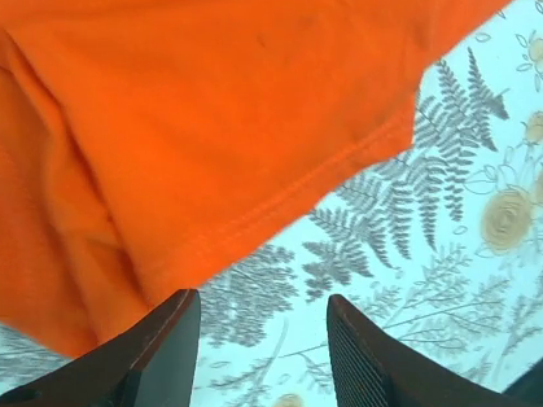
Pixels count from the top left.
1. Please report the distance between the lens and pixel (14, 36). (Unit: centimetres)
17.6 cm.
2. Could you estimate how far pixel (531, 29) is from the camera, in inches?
11.4 in.
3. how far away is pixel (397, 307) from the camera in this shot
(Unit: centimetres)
28.9 cm.
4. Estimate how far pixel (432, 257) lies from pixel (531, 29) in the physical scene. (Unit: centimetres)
13.8 cm.
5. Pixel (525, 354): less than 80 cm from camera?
Yes.
